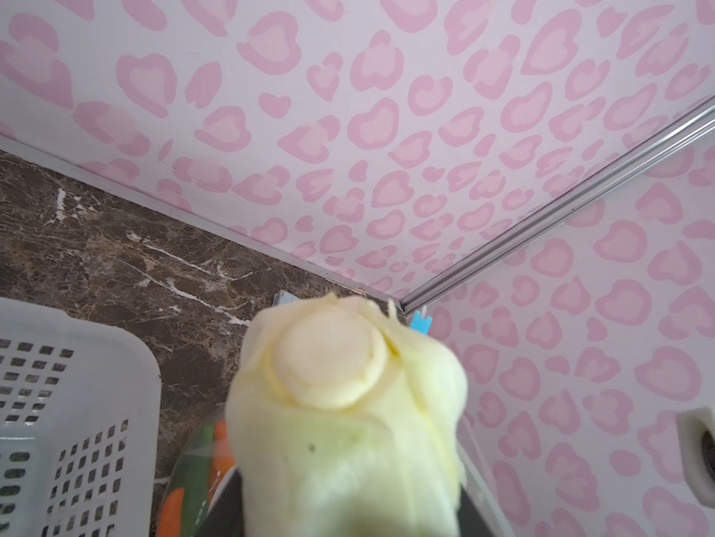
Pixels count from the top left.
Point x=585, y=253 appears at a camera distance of 64.0 cm.
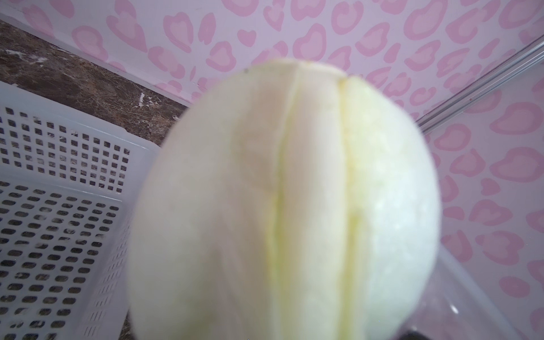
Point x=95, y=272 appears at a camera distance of 23.0 cm.
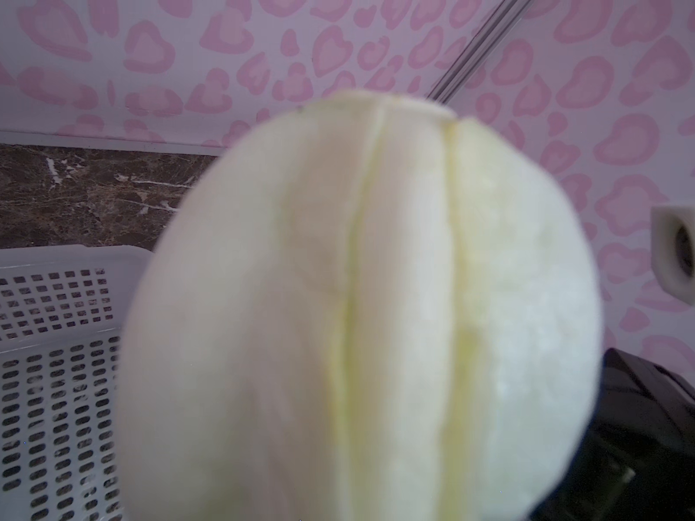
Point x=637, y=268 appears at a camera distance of 49.6 cm.
